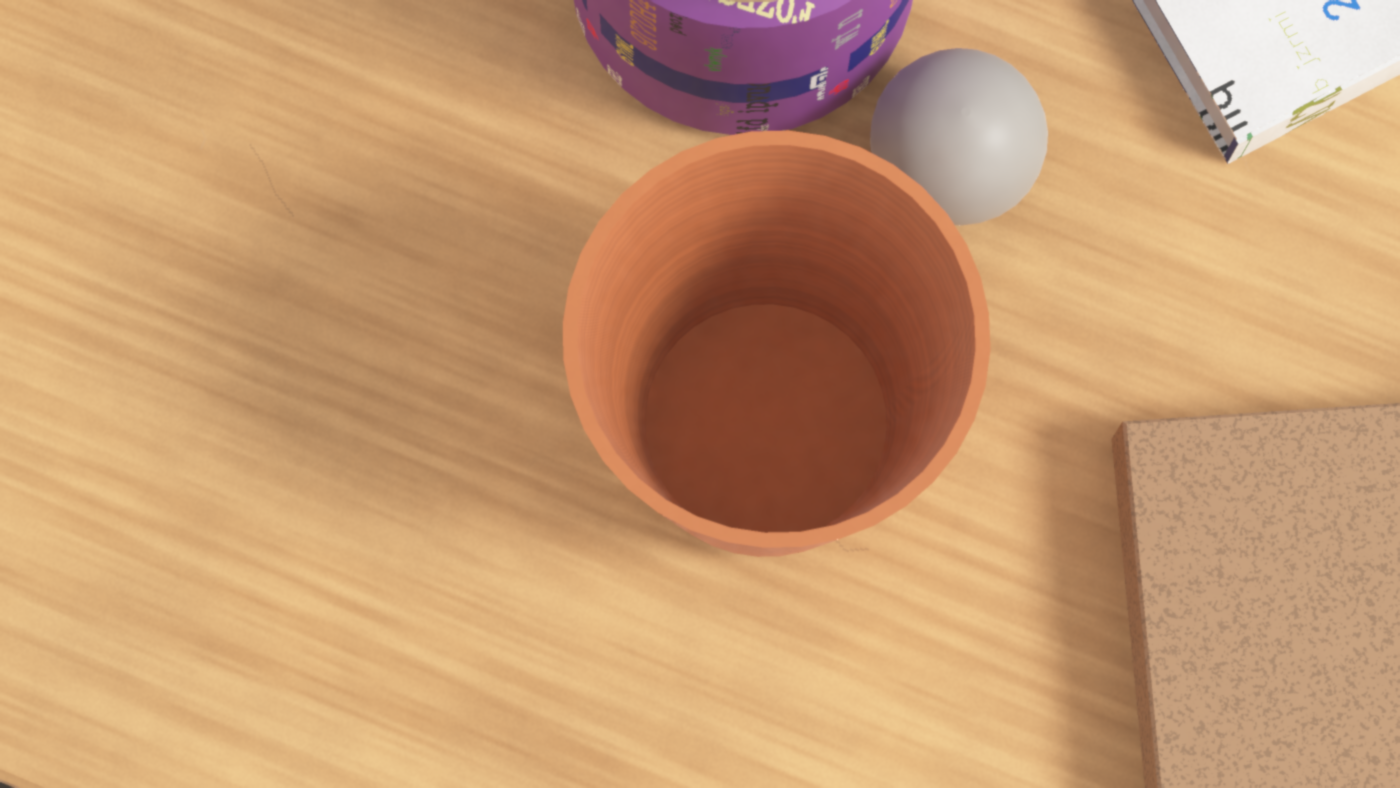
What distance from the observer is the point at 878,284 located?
760 mm

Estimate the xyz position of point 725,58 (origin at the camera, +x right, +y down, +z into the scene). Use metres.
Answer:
(0.005, -0.071, 0.748)

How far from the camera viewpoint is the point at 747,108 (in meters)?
0.783

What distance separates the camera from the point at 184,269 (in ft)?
2.633

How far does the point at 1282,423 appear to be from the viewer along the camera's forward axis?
77.5 centimetres

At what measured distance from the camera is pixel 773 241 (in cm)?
76.3

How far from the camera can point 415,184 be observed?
2.647 ft

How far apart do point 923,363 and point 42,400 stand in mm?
202

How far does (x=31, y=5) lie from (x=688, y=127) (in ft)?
0.510

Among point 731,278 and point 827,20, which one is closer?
point 827,20

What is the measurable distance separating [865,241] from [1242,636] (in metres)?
0.120

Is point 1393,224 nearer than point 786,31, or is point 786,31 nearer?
point 786,31

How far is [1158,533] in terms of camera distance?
769 millimetres

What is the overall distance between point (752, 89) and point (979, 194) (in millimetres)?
55

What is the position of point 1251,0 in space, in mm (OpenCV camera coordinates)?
(125, -90, 799)

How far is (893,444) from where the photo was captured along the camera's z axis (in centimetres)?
77.9
